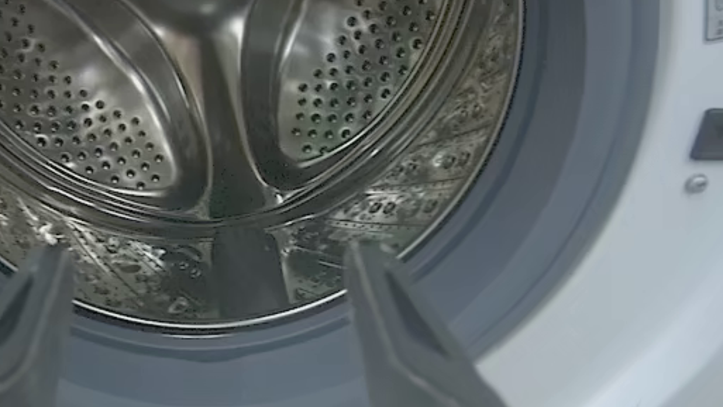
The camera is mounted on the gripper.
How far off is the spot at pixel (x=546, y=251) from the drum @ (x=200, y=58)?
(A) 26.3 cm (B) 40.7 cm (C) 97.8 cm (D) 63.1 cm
(B)
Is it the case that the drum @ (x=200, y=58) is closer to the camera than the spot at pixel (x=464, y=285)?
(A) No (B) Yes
(A)
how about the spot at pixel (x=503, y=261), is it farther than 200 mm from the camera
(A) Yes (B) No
(A)
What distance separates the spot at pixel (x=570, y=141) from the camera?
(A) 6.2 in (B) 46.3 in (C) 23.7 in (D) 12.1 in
(D)
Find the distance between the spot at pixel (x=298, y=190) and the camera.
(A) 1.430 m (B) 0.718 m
(B)
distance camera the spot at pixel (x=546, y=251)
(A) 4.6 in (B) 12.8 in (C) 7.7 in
(B)
